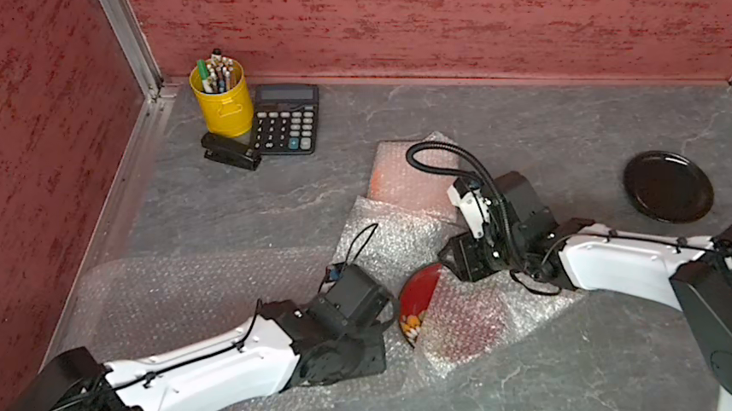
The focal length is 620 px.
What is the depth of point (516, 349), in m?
0.893
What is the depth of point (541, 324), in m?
0.900
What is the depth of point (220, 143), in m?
1.103
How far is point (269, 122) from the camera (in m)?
1.141
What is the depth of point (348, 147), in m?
1.134
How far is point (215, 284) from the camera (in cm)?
95.0
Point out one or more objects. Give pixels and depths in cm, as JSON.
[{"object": "black dinner plate", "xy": [654, 181], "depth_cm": 107.8}, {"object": "black stapler", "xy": [231, 151], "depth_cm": 108.9}, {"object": "black calculator", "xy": [286, 115], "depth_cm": 114.5}, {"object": "yellow pen cup", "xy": [222, 90], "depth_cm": 105.3}, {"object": "pens in cup", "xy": [218, 73], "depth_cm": 101.4}]
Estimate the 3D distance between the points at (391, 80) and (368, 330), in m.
0.650
